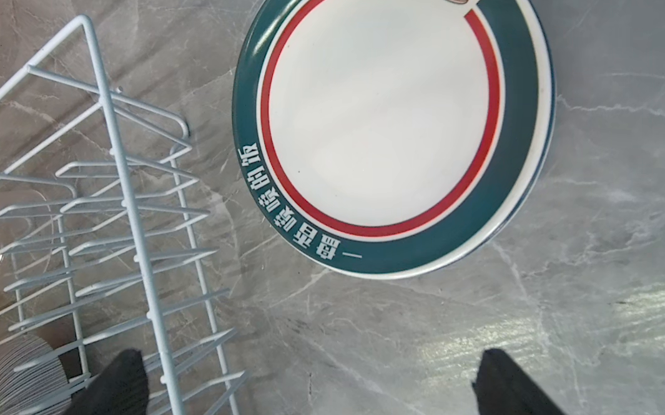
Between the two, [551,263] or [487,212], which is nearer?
[487,212]

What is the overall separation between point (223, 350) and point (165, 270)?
0.078m

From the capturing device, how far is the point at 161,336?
0.645 feet

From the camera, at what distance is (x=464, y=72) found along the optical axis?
215mm

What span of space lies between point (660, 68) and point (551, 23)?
53 millimetres

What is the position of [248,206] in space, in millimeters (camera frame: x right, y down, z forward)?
(-62, -3, 310)

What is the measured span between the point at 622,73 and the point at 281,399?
0.898 feet

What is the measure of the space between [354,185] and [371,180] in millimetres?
10

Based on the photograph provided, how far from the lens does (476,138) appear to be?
0.700ft

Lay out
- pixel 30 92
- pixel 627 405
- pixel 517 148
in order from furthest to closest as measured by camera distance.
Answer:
1. pixel 30 92
2. pixel 627 405
3. pixel 517 148

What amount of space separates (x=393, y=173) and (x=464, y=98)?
55 mm

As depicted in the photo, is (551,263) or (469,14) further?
(551,263)

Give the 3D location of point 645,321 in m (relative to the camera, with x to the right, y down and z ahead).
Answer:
(0.146, 0.047, 0.213)

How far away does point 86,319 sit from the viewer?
39.8cm

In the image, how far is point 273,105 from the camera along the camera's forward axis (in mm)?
264

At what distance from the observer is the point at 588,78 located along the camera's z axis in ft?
0.689

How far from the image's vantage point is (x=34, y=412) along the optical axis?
348mm

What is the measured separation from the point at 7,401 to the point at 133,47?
28.0 cm

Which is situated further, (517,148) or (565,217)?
(565,217)

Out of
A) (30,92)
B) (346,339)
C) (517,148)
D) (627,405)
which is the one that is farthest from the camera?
(30,92)

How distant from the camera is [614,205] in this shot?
0.695ft

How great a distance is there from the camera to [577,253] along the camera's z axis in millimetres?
221

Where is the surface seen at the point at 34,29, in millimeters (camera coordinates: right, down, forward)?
(-324, -181, 420)
